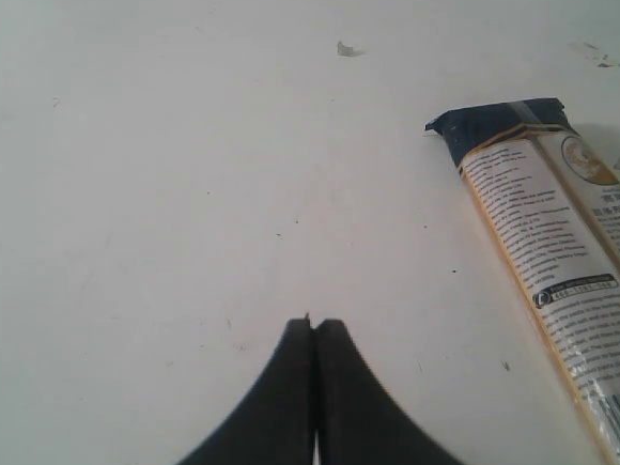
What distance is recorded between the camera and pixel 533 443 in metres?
0.228

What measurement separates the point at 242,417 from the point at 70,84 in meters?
0.441

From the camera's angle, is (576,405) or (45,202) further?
(45,202)

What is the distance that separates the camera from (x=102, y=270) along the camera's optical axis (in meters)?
0.299

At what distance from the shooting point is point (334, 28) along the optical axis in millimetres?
523

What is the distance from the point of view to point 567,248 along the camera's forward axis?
0.270 m

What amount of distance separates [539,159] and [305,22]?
12.31 inches

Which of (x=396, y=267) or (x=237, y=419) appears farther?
(x=396, y=267)

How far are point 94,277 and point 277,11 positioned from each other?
1.236ft

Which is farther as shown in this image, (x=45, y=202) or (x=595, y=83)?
(x=595, y=83)

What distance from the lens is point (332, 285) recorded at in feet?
0.946

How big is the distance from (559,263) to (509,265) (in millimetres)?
26

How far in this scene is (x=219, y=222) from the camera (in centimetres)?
32.5

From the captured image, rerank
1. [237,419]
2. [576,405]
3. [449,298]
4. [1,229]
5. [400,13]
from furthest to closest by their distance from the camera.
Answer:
[400,13]
[1,229]
[449,298]
[576,405]
[237,419]

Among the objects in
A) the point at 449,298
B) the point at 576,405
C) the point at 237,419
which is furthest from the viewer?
the point at 449,298

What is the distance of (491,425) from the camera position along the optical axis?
0.233 metres

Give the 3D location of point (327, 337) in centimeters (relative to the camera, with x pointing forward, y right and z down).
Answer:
(10.5, 0.4, 2.1)

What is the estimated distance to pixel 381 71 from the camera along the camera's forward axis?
460mm

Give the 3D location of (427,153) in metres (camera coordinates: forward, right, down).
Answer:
(0.373, 0.083, -0.056)

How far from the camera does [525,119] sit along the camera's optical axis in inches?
13.48

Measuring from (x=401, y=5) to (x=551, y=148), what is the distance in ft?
1.019

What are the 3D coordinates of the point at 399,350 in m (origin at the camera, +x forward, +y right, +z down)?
(0.260, 0.044, 0.057)

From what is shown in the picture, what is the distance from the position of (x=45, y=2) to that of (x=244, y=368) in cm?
51.6
